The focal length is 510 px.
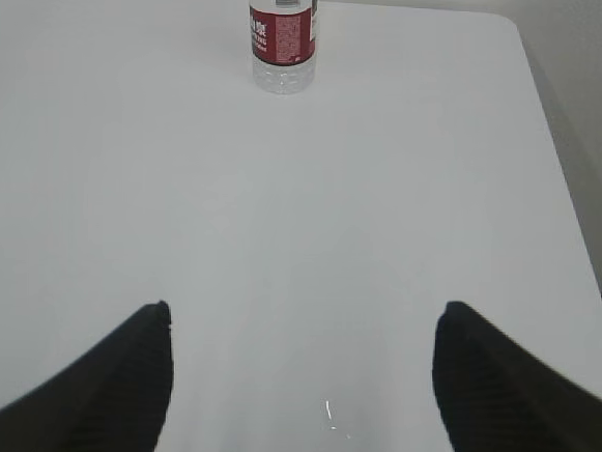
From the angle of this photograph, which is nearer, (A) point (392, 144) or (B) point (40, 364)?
(B) point (40, 364)

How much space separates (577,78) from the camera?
676 mm

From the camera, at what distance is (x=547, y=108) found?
71.5 centimetres

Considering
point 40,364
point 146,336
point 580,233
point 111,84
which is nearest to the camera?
point 146,336

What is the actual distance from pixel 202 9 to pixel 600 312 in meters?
0.51

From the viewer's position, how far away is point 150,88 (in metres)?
0.51

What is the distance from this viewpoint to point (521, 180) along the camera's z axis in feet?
1.47

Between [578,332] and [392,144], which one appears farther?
[392,144]

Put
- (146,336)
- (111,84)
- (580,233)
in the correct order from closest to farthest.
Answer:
(146,336)
(580,233)
(111,84)

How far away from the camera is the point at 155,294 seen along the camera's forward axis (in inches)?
14.74

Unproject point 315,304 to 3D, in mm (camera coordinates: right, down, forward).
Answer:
(11, 57, 372)

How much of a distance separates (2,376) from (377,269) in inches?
10.46

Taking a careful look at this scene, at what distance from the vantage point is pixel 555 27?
0.63 metres

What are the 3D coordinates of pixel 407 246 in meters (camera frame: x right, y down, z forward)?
(0.085, 0.016, 0.404)

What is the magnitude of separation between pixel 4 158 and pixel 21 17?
222mm

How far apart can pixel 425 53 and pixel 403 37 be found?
0.119 feet

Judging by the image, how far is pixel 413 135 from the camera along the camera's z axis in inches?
18.94

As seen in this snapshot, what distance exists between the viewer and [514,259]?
39.8 cm

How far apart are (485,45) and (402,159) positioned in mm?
216

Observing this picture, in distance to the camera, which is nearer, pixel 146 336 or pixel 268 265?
pixel 146 336

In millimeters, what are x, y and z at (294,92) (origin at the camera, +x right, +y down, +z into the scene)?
(-6, -135, 510)

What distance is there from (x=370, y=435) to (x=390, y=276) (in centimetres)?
11.7

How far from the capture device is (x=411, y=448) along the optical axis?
0.31 m
